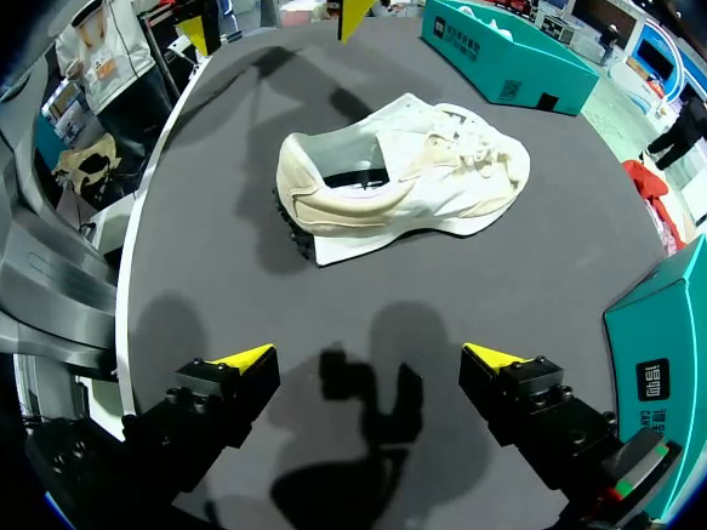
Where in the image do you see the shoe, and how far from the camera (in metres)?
(400, 178), 0.185 metres

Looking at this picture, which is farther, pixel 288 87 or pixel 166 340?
pixel 288 87

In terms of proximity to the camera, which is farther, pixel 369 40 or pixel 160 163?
pixel 369 40

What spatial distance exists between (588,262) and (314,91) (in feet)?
1.665

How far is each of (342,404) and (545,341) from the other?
218mm

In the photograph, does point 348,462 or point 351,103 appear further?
point 351,103

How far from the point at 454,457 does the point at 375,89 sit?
524 millimetres

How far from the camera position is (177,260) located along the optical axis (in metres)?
0.267

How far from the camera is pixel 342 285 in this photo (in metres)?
0.247

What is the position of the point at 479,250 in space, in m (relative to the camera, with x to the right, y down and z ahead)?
(0.135, -0.015, 0.252)

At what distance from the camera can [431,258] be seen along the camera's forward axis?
252 mm

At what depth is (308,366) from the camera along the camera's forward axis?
0.723 feet

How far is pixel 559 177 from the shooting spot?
0.946 feet

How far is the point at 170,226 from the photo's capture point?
0.286m

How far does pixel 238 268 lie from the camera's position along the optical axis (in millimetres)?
259

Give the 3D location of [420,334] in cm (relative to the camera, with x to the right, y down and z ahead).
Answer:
(6.1, 6.4, 22.6)

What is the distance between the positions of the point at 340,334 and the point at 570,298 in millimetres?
270

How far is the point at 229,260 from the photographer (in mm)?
262
